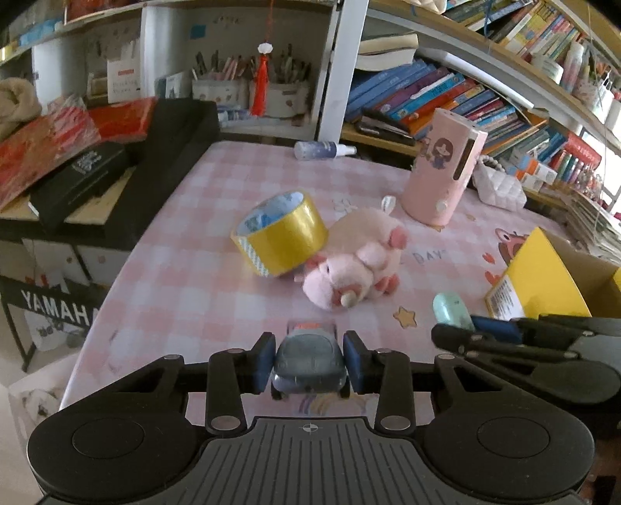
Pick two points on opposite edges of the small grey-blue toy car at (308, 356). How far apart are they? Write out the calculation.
Real span ≈ 2.9 cm
Opposite edges: (275, 358), (343, 355)
Span in pixels = √((343 − 275)² + (358 − 355)²) = 68 px
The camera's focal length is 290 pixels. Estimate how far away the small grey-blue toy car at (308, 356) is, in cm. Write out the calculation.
Depth = focal length × real span ÷ span in pixels = 290 × 2.9 ÷ 68 = 12.4 cm
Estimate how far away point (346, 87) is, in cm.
43.7
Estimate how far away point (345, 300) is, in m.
0.243
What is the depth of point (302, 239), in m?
0.241
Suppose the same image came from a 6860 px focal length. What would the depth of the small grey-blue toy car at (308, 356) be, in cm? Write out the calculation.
Depth = focal length × real span ÷ span in pixels = 6860 × 2.9 ÷ 68 = 292.6 cm
